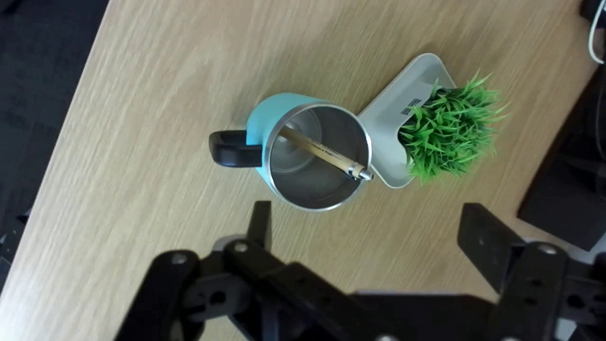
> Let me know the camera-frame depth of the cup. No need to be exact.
30 cm
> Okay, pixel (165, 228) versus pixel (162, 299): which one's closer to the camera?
Pixel (162, 299)
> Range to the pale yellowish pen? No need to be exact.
30 cm
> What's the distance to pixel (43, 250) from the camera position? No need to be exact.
33 cm
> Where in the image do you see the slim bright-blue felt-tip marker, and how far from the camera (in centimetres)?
No slim bright-blue felt-tip marker in this image
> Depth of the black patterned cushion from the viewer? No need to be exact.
Not in view
